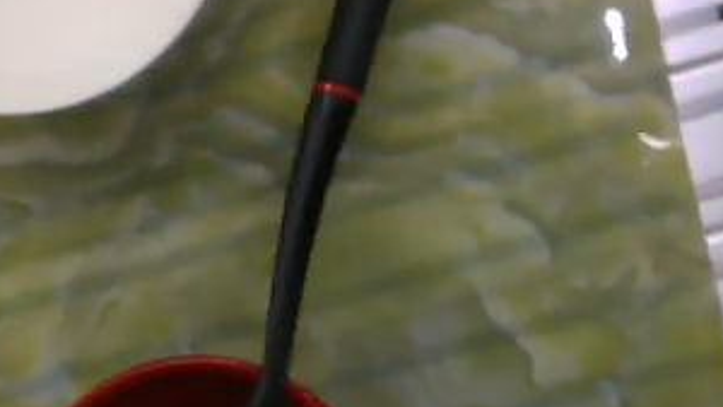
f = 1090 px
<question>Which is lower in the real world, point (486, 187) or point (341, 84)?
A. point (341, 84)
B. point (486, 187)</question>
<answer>B</answer>
